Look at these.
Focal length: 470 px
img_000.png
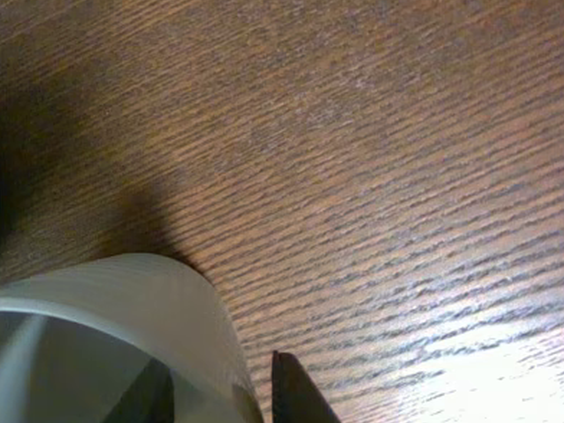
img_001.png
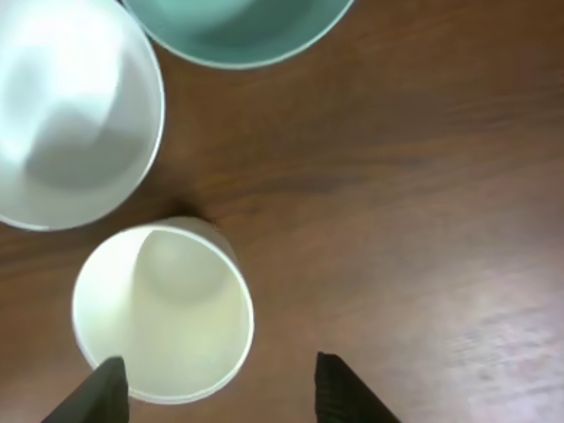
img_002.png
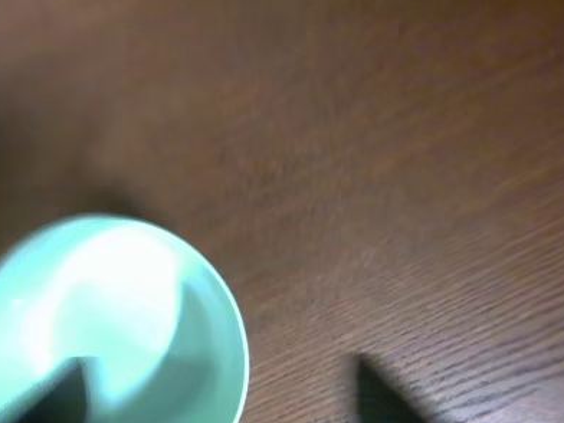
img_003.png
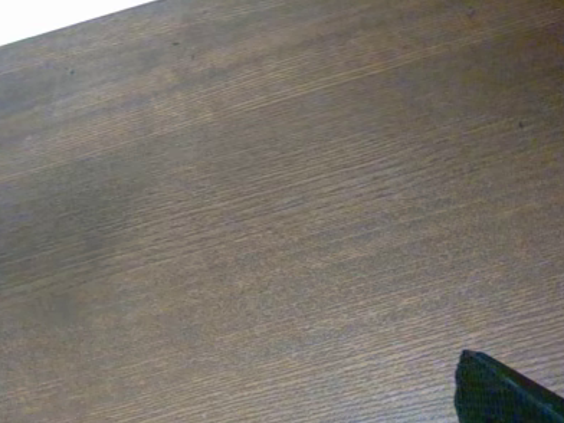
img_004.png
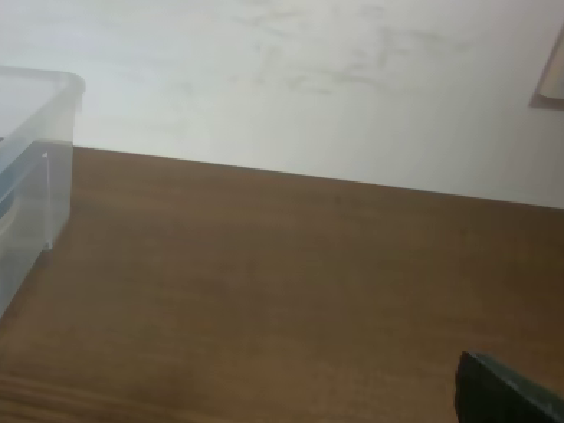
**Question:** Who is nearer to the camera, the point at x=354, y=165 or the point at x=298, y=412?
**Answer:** the point at x=298, y=412

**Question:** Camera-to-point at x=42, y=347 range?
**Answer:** 0.299 m

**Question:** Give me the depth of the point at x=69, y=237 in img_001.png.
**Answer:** 0.264 m

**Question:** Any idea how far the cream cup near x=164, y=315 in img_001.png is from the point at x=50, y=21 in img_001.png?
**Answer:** 0.168 m

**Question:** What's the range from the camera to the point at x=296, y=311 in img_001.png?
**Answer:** 0.280 m

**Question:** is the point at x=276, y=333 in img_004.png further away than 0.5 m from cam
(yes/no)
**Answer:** no

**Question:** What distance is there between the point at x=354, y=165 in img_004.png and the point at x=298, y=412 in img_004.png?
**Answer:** 0.397 m

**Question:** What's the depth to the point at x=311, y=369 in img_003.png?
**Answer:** 0.304 m

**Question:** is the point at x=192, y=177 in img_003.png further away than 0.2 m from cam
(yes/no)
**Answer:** yes

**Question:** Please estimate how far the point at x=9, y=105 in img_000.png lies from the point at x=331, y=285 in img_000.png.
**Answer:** 0.112 m

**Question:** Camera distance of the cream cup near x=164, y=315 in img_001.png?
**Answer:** 0.253 m

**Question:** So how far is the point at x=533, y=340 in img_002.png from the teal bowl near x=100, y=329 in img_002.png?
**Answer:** 0.217 m

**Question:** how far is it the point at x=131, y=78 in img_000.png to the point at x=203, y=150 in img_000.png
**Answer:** 0.030 m

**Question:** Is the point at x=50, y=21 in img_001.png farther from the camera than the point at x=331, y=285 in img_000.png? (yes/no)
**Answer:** yes

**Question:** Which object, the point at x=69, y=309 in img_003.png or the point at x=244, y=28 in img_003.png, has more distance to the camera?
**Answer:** the point at x=244, y=28 in img_003.png

